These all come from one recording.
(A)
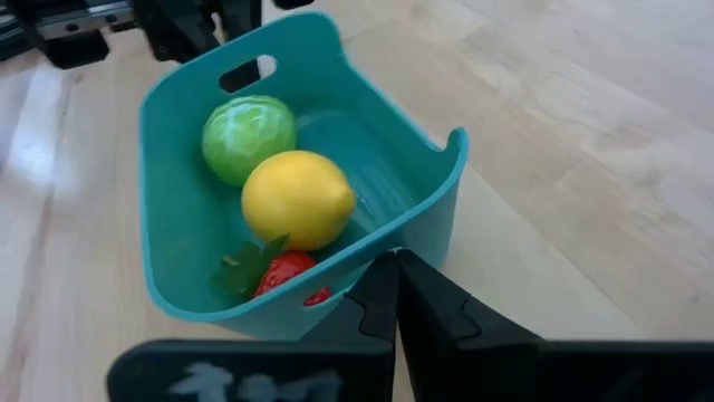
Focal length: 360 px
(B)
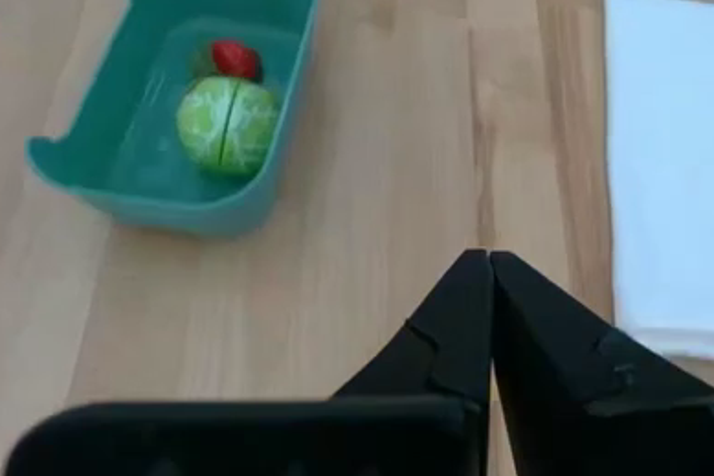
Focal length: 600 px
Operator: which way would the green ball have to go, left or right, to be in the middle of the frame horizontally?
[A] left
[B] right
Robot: [B] right
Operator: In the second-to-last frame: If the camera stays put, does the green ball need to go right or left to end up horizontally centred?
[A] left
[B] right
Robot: [B] right
